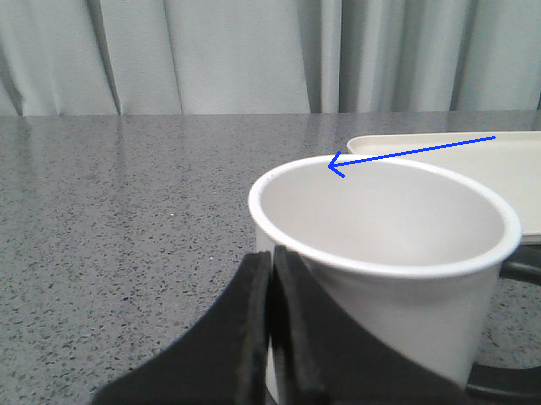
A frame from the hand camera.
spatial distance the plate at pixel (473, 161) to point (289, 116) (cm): 24.9
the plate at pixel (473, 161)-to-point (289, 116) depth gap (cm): 15.6
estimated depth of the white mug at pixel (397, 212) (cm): 19.5
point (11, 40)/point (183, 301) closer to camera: point (183, 301)
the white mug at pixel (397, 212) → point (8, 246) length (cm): 25.0
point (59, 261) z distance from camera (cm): 26.4
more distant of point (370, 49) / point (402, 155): point (370, 49)
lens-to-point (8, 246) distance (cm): 27.9
